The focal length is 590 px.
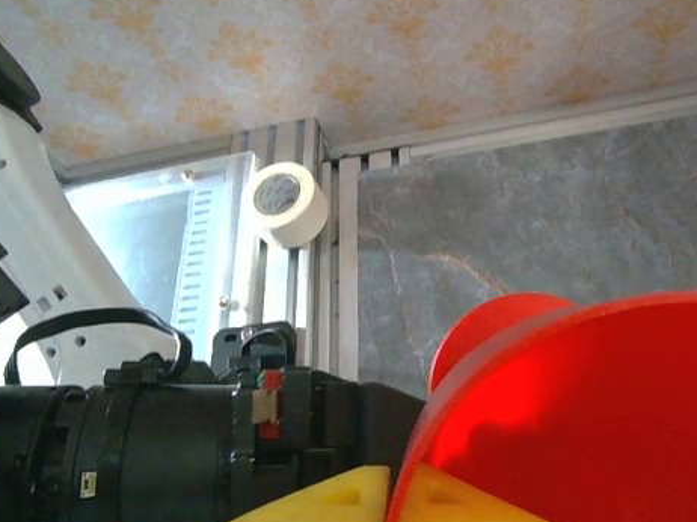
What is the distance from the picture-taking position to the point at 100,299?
330 millimetres

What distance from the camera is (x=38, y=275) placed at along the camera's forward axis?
33.1 cm

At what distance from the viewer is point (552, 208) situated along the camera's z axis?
461 millimetres

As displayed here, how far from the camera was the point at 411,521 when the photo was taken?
0.071 meters

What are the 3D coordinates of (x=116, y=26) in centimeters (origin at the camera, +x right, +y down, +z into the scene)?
(-18.8, -19.1, 49.8)

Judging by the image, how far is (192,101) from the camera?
1.872 ft

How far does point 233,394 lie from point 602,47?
469 mm

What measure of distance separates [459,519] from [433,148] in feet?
1.649

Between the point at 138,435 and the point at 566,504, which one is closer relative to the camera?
the point at 566,504

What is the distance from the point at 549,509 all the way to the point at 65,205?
1.082 feet

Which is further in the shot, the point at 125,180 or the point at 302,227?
the point at 125,180

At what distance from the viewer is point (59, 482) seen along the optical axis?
0.169 metres

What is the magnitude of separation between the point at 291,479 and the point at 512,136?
0.436 meters

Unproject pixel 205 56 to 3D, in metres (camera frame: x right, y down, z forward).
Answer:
(-0.122, -0.176, 0.522)

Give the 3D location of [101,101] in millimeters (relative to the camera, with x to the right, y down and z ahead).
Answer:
(-230, -149, 573)

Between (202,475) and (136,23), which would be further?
(136,23)

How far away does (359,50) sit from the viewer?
513 millimetres

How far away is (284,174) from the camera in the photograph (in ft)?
1.688

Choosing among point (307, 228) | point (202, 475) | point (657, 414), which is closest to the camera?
point (657, 414)

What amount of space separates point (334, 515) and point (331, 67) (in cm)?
50.1

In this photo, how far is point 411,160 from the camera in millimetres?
539

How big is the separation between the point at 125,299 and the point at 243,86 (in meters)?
0.276

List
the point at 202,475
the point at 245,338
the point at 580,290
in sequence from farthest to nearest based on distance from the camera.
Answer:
the point at 245,338 > the point at 580,290 > the point at 202,475
